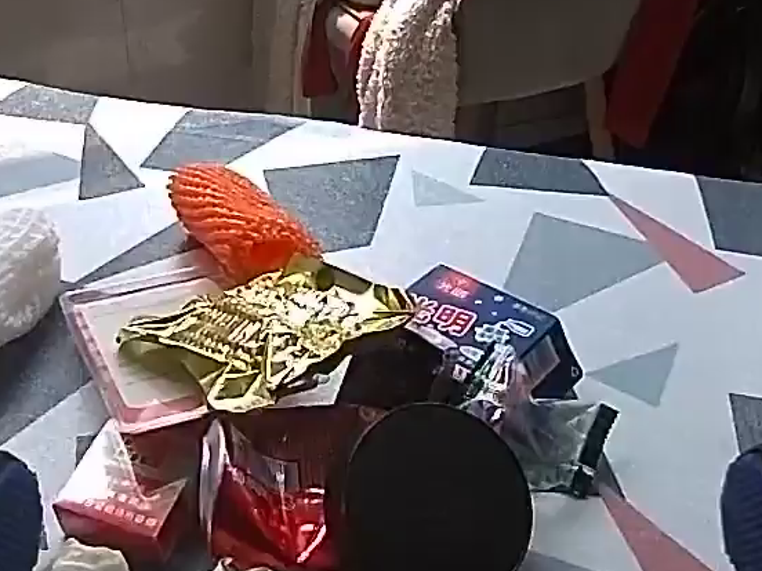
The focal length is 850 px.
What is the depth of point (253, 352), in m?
0.397
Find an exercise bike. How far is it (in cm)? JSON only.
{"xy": [740, 46], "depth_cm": 128.0}
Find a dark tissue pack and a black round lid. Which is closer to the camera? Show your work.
Dark tissue pack: at (464, 313), depth: about 46.8 cm
Black round lid: at (434, 499), depth: about 34.9 cm
Compare the depths: 34.9 < 46.8
Answer: black round lid
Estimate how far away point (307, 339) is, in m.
0.399
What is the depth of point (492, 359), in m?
0.421
